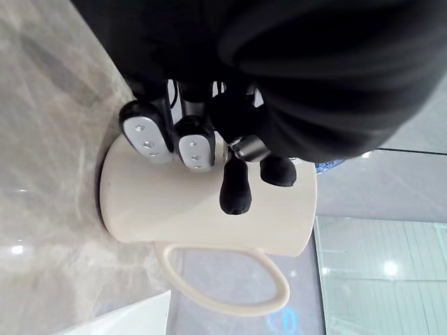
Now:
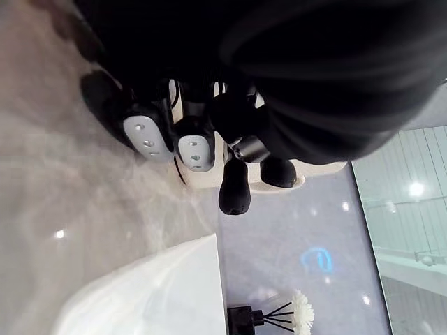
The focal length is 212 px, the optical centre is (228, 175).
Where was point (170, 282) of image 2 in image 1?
out of view
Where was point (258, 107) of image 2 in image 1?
on the gripper
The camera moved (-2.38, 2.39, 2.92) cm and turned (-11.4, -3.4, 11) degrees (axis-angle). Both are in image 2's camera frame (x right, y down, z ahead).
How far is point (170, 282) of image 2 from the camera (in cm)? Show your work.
Same point in image 1: out of view, so can't triangulate
Estimated depth ≈ 14.2 cm
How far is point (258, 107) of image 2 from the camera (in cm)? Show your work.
Same point in image 1: it moves with the camera, so can't triangulate
Estimated depth ≈ 8.9 cm
